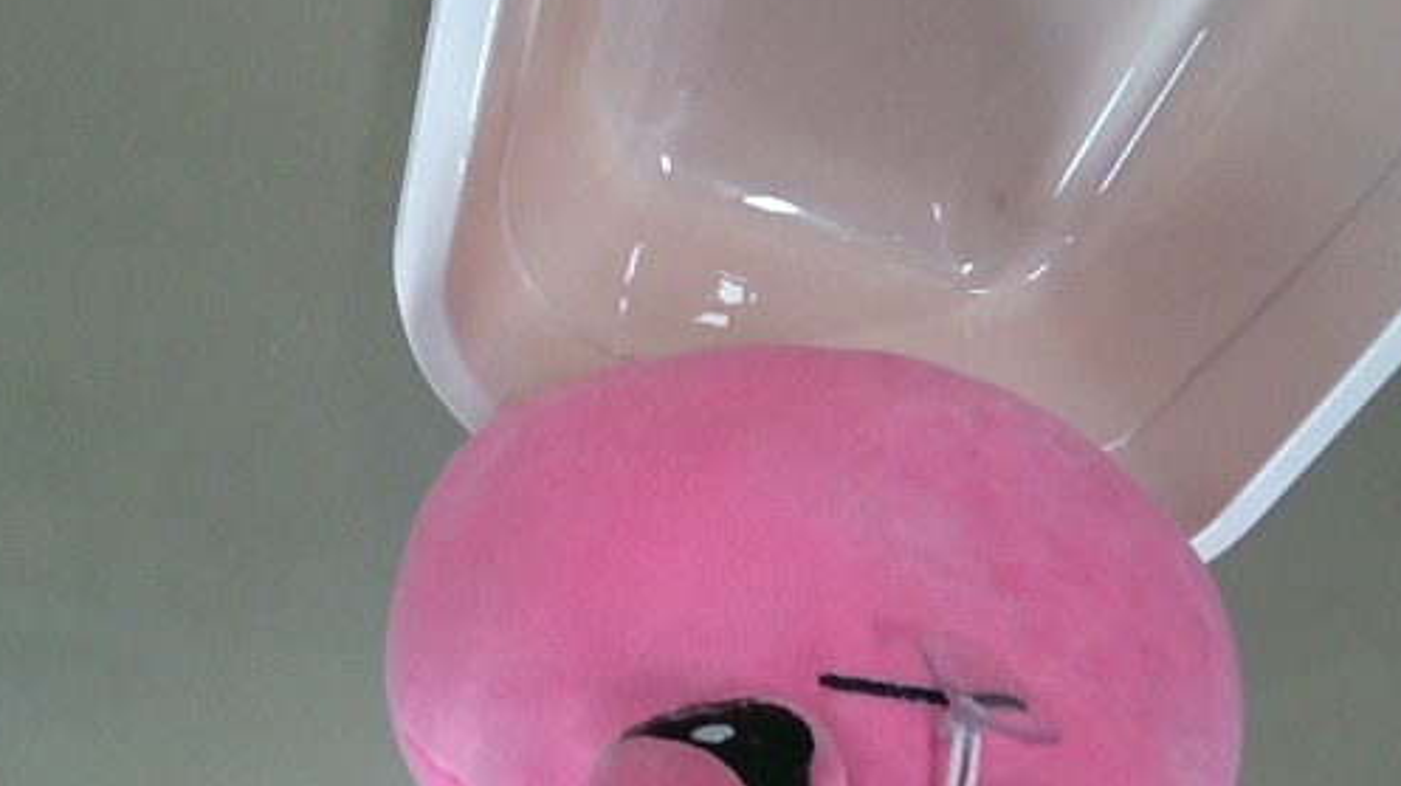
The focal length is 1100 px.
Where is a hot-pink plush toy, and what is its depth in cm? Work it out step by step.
Position in the image: (748, 609)
Edges: (403, 746), (1240, 722)
Apparent size = sqrt((1240 - 403)**2 + (746 - 722)**2) = 837 px
Actual size ~ 15.8 cm
Distance from the camera = focal length * actual size / apparent size = 1100 * 15.8 / 837 = 20.8 cm
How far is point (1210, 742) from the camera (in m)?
0.201
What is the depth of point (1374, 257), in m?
0.298
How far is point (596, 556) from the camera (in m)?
0.202
